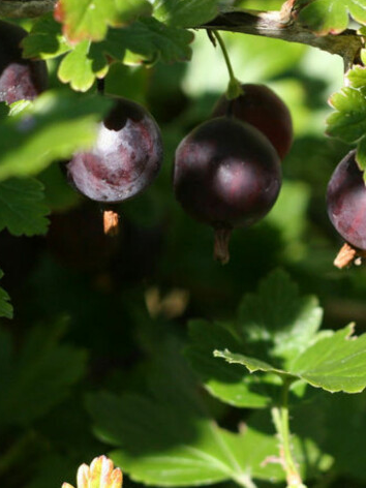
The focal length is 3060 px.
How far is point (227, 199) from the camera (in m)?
0.534
